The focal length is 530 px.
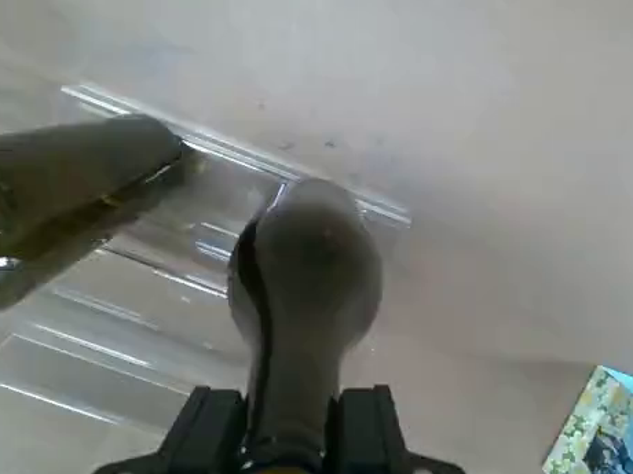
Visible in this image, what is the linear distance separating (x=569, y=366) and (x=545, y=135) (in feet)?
0.692

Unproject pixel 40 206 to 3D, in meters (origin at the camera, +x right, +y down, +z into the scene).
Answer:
(-0.114, -0.012, 0.221)

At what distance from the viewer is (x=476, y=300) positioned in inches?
18.17

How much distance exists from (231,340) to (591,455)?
1.081ft

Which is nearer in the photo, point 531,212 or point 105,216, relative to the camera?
point 105,216

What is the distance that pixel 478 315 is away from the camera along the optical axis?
1.527ft

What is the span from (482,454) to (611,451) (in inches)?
4.55

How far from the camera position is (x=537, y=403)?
1.595 ft

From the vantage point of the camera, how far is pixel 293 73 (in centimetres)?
41.8

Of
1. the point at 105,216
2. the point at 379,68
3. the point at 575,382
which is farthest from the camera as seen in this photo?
the point at 575,382

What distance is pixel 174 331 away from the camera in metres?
0.478

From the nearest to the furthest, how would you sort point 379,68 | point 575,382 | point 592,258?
point 379,68, point 592,258, point 575,382

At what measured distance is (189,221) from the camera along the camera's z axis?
451 mm

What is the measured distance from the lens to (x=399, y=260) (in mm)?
454

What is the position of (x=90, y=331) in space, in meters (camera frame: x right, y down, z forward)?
(-0.204, 0.086, 0.481)

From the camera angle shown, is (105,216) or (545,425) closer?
(105,216)

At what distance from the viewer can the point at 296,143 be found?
0.432m

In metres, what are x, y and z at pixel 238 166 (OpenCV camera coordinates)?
(-0.063, -0.057, 0.438)

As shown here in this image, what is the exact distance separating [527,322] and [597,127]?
17.4 cm

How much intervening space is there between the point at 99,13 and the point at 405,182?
0.891 feet

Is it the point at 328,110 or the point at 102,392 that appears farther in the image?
the point at 102,392

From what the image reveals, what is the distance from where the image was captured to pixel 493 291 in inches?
18.08

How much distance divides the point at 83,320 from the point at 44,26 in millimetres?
247
